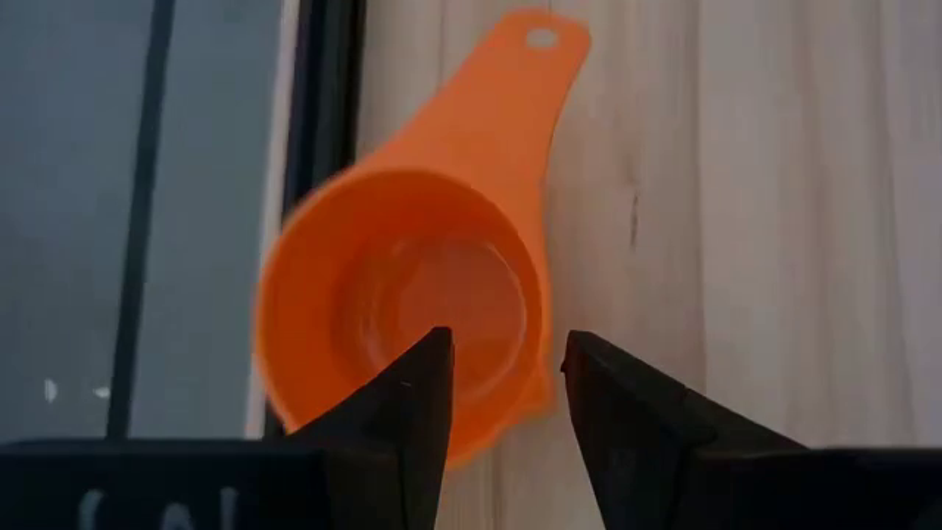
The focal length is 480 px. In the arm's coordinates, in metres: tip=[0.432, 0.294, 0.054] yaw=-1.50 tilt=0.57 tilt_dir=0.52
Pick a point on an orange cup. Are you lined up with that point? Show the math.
Orange cup: at (409, 252)
Spot straight below the gripper: (549, 350)
Error right in the image ≈ -0.045 m
Error up in the image ≈ 0.033 m
Image right, in the arm's axes = (cos(yaw), sin(yaw)) = (cos(-1.50), sin(-1.50)) = (0.071, -0.997)
Image up, in the arm's axes = (-sin(yaw), cos(yaw)) = (0.997, 0.071)
Move = error right × image right + error up × image up = -0.045 × (0.071, -0.997) + 0.033 × (0.997, 0.071) = (0.030, 0.047) m
Goal = tip + move = (0.432, 0.294) + (0.030, 0.047) = (0.462, 0.341) m
Length of the move = √(0.030² + 0.047²) = 0.056 m
Lined up (within 0.02 m)? 0.056 ≥ 0.02, so no
